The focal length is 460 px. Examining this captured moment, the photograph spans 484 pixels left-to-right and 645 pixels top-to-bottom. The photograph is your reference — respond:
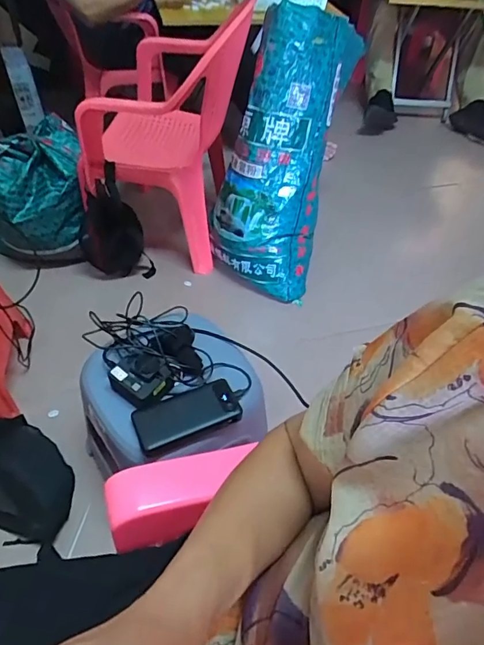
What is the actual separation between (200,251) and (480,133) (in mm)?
1103

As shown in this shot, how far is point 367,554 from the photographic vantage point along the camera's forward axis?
0.821 ft

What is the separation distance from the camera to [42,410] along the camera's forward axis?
39.53 inches

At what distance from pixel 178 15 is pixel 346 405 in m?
1.284

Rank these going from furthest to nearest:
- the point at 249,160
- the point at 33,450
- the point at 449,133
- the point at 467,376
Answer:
1. the point at 449,133
2. the point at 249,160
3. the point at 33,450
4. the point at 467,376

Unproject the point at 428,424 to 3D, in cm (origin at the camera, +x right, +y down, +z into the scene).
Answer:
(9.8, 5.4, 24.1)

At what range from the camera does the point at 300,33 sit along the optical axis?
88.1cm

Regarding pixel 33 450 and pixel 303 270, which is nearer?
pixel 33 450

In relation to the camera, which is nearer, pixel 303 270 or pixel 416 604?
pixel 416 604

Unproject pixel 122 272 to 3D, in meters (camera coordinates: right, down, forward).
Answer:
(-0.337, -0.142, 1.291)

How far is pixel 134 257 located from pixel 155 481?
3.057 ft

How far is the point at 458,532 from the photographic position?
0.726ft

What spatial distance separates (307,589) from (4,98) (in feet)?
4.421

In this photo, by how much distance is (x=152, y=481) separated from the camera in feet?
1.446

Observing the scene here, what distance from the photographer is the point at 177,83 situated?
1.405 meters

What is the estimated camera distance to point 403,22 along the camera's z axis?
151.8 cm

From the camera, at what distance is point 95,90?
1.404 m

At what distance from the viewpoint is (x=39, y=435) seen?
94.0 cm

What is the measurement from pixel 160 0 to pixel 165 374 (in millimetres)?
1201

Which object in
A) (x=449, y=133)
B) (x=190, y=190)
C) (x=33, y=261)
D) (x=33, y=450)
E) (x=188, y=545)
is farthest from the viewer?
(x=449, y=133)

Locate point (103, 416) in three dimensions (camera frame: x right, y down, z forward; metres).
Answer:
(-0.219, 0.148, 0.725)

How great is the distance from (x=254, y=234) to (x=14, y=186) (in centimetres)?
58.2

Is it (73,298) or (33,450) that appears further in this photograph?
(73,298)
